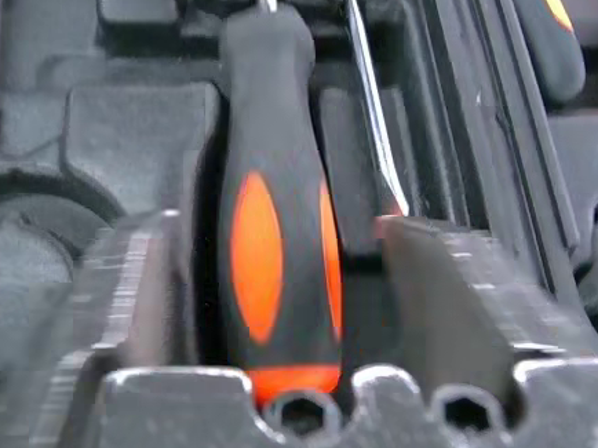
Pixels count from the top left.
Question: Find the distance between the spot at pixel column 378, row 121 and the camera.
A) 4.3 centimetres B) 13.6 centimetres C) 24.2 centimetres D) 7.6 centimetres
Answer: B) 13.6 centimetres

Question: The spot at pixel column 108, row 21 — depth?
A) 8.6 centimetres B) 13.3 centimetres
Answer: B) 13.3 centimetres

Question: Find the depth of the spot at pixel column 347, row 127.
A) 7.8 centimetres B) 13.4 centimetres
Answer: B) 13.4 centimetres

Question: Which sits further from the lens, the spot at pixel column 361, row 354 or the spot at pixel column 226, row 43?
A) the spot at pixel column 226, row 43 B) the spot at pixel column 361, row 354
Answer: A) the spot at pixel column 226, row 43

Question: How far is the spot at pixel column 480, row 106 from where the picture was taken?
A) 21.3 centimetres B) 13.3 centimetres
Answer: B) 13.3 centimetres

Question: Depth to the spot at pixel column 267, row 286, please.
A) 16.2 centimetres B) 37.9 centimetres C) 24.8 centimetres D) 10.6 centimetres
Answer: D) 10.6 centimetres

